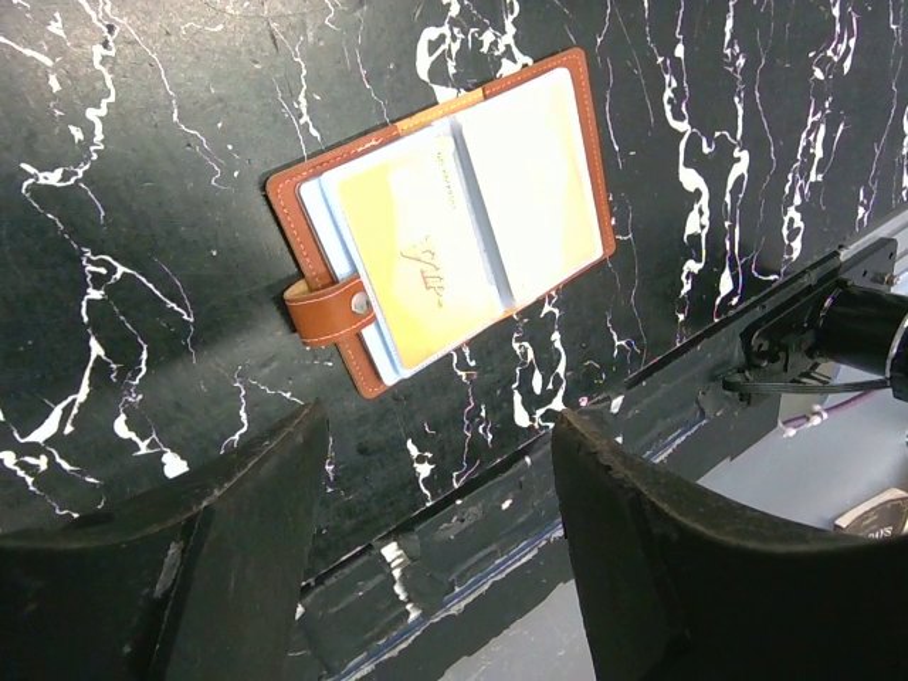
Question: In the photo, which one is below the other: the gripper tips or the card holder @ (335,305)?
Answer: The gripper tips appear below the card holder @ (335,305) in the photo.

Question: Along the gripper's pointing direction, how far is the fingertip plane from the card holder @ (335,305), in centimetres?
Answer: I'd say 6.6cm.

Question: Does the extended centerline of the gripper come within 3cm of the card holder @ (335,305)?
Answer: Nope

